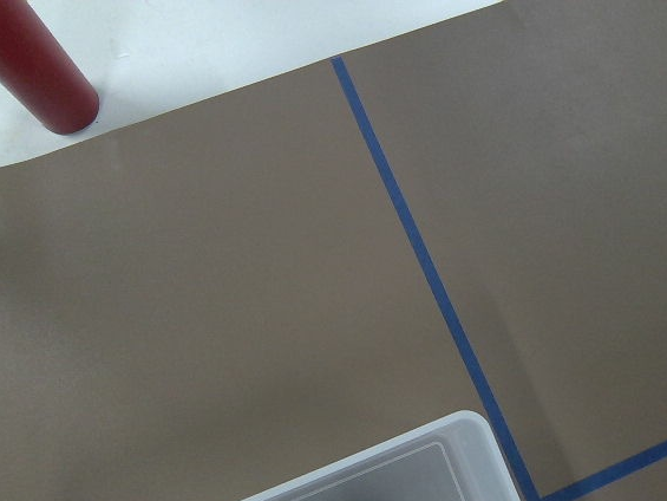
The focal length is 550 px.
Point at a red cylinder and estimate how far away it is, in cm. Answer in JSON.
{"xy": [45, 71], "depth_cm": 50.2}
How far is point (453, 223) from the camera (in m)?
0.450
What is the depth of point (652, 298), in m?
0.435
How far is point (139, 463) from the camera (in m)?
0.397
